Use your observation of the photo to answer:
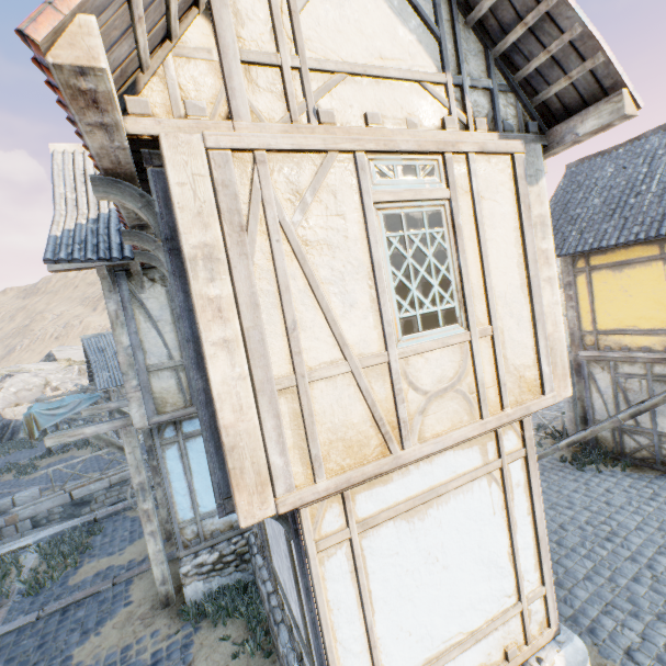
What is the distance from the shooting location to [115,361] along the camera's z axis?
65.0 ft

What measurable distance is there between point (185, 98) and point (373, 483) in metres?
3.67

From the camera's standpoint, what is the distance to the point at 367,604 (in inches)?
132

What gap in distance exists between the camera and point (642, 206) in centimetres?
853

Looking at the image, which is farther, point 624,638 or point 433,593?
point 624,638

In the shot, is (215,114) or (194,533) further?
(194,533)

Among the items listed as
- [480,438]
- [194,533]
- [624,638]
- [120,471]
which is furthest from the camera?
[120,471]

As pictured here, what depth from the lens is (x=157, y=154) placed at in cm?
274

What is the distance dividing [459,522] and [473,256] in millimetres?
2897

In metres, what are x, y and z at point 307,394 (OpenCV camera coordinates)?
(-0.21, 0.51, 2.91)

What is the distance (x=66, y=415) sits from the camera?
59.7ft

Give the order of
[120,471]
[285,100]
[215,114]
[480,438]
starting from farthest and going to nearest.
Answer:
1. [120,471]
2. [480,438]
3. [285,100]
4. [215,114]

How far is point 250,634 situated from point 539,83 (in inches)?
369

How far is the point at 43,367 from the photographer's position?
36923mm

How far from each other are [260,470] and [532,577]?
12.8ft

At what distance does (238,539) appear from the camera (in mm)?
7595

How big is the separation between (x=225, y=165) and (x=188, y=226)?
550mm

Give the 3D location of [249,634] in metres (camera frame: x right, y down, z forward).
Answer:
(-1.51, 5.48, 6.32)

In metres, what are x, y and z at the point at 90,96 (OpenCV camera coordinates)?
(-1.33, -1.30, 1.93)

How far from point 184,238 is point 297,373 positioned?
1334mm

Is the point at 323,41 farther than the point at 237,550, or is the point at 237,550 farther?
the point at 237,550

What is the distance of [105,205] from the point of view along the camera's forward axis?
6.84 meters

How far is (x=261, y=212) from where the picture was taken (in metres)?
2.80
